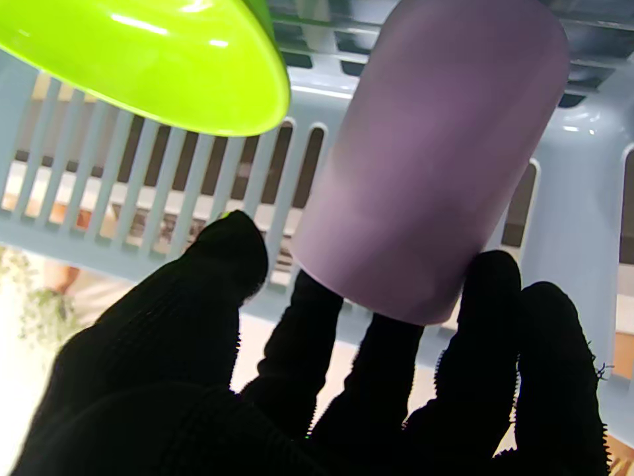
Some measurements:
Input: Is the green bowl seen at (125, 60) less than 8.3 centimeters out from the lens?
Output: no
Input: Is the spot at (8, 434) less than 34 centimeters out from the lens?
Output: no
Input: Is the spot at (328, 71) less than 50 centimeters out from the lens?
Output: yes
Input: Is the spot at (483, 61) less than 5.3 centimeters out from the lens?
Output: no
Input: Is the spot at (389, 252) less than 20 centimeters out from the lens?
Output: yes
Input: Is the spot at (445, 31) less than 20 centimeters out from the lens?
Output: yes
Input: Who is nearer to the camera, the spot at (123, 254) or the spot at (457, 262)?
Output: The spot at (457, 262), I think.
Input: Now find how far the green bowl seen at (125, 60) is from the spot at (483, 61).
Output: It comes to 18.4 centimeters.
